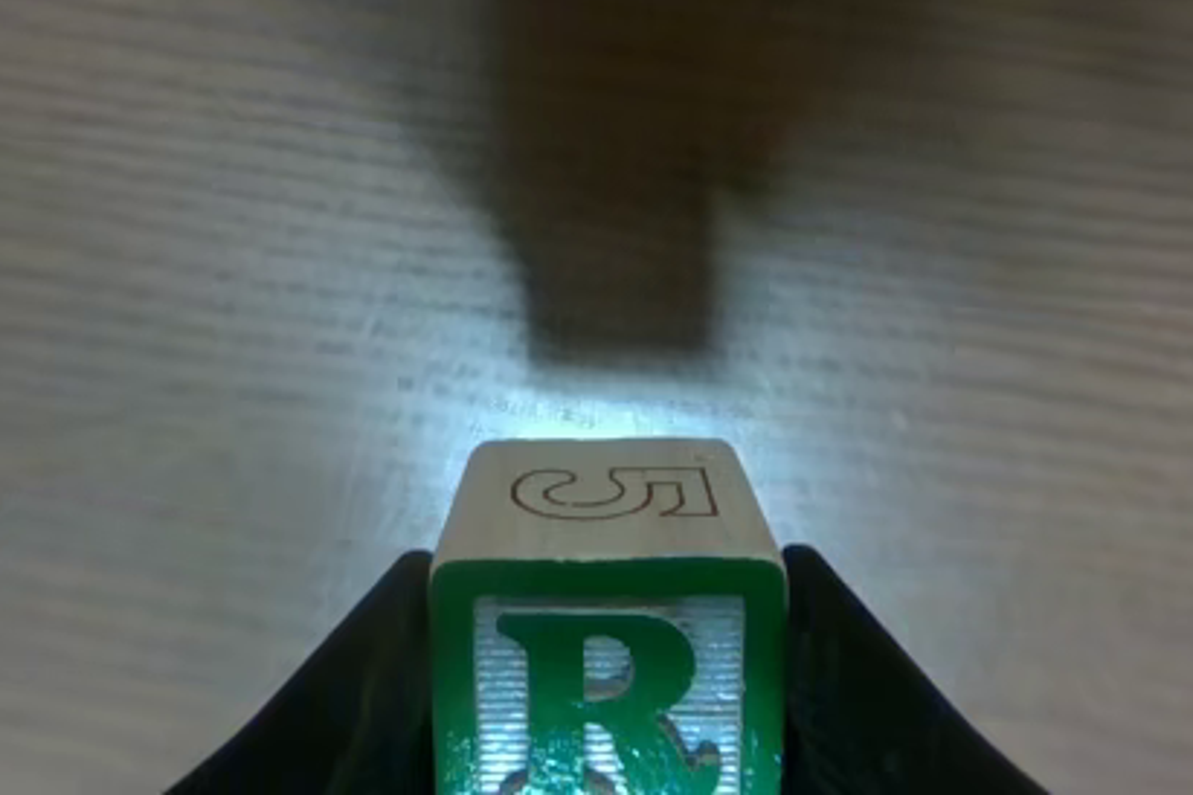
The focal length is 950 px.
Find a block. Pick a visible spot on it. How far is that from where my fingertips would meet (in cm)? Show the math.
Where the fingertips would meet: at (581, 609), depth ≈ 9.5 cm
Block: at (605, 578), depth ≈ 7.3 cm
Forward = object depth - fingertip depth = 7.3 - 9.5 = -2.2 cm
Right of the fingertips ≈ 0.2 cm
Down from the fingertips ≈ -1.0 cm
Distance = √(forward² + right² + down²) = √((-2.2)² + 0.2² + (-1.0)²) = 2.4 cm
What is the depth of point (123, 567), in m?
0.148
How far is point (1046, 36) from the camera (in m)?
0.115
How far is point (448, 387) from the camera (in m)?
0.135
